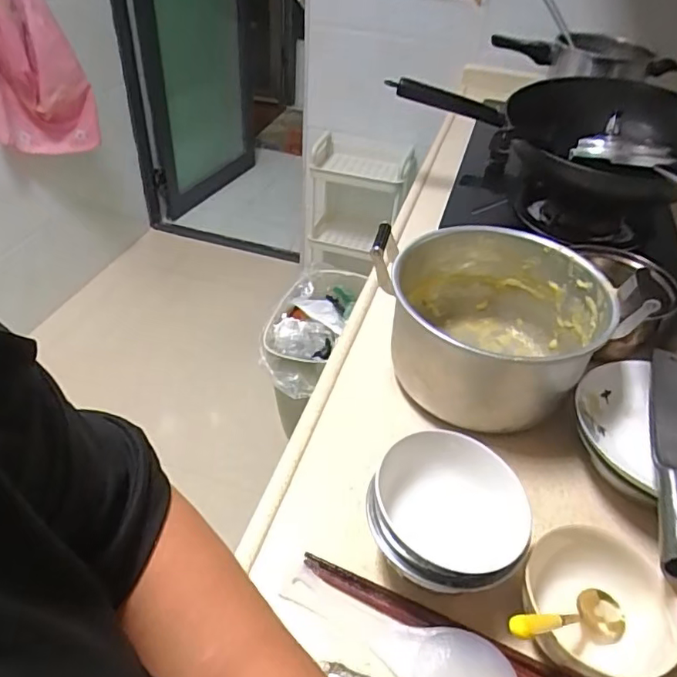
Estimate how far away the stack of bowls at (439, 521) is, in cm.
47.0
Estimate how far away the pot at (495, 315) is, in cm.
64.5
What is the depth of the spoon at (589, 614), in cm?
40.8
